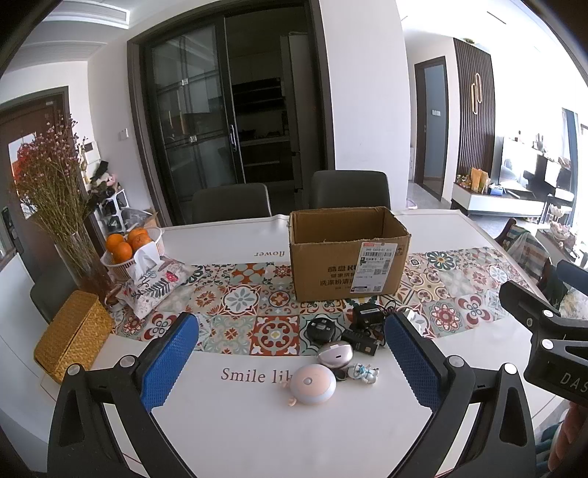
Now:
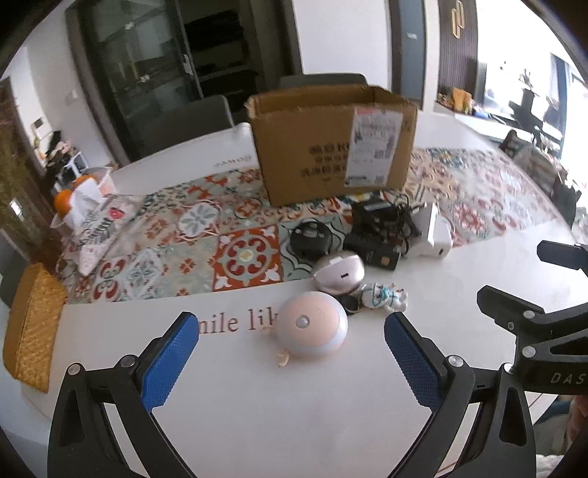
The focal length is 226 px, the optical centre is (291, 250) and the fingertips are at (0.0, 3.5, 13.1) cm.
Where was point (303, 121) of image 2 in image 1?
[325, 251]
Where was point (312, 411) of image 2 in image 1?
[307, 438]
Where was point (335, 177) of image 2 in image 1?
[344, 286]
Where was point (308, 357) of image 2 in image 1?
[308, 403]
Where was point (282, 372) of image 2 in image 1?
[289, 410]
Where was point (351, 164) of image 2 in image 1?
[356, 279]
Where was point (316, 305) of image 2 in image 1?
[317, 372]
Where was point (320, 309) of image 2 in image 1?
[320, 374]
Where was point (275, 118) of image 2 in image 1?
[307, 248]
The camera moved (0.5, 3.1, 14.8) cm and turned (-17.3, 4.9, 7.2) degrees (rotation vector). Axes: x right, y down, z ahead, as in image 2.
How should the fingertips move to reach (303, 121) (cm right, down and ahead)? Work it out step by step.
Same point in image 1: (325, 251)
Lens distortion: too large to triangulate
Depth ≈ 24.6 cm
Right of the camera ≈ 1.5 cm
Down from the camera ≈ -15.8 cm
From the fingertips = (right, down, depth) − fingertips = (1.5, -15.8, 24.6) − (0.0, 3.5, 13.1) = (1.5, -19.3, 11.5) cm
Would the fingertips close on that exact spot? no
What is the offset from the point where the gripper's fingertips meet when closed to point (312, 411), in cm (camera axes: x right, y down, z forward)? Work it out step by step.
Same point in image 1: (307, 438)
Lens distortion: too large to triangulate
Depth ≈ 17.8 cm
Right of the camera ≈ 2.0 cm
Down from the camera ≈ 15.7 cm
From the fingertips = (right, down, depth) − fingertips = (2.0, 15.7, 17.8) − (0.0, 3.5, 13.1) = (2.0, 12.2, 4.7) cm
Would the fingertips close on that exact spot? no
